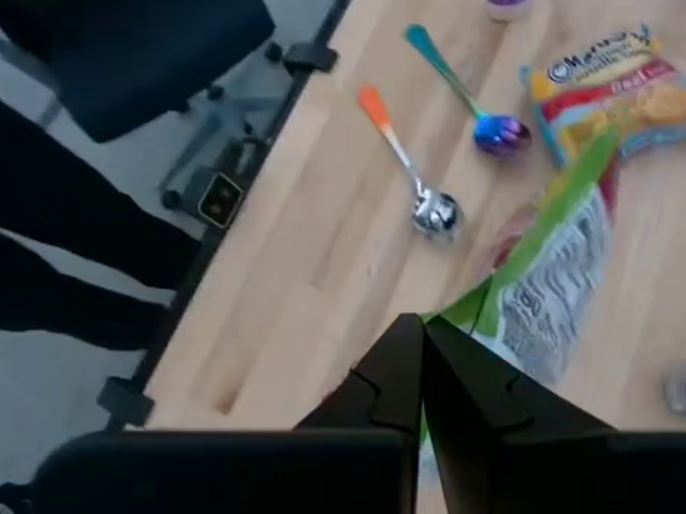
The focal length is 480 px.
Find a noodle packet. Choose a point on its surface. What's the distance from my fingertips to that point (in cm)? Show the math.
Where the fingertips would meet: pixel (417, 331), depth: about 10.9 cm
Noodle packet: pixel (614, 85), depth: about 37.0 cm
Ahead = object depth - fingertip depth = 37.0 - 10.9 = 26.1 cm
Right of the fingertips: about 17.8 cm
Down from the fingertips: about -14.7 cm
Total distance = sqrt(ahead^2 + right^2 + down^2) = sqrt(26.1^2 + 17.8^2 + (-14.7)^2) = 34.8 cm
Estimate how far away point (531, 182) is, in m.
0.41
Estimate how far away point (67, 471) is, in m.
0.04
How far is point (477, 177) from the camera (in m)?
0.43
